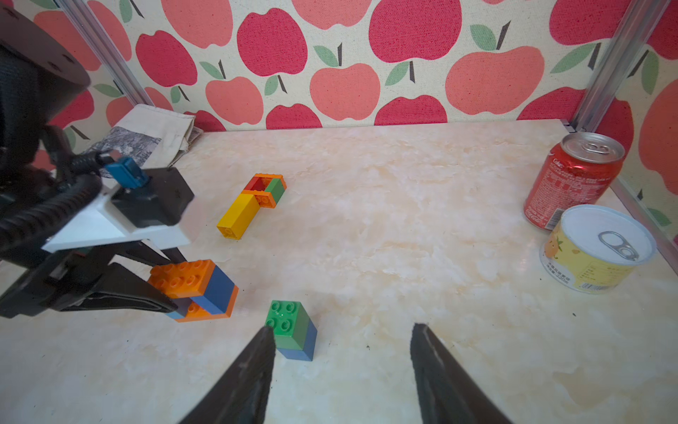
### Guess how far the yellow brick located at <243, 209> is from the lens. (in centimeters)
42.4 cm

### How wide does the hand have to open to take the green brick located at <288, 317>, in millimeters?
47 mm

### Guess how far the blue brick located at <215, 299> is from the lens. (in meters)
0.237 m

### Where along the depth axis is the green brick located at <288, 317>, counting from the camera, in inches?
9.4 in

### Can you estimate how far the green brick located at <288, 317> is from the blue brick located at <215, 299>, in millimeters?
75 mm

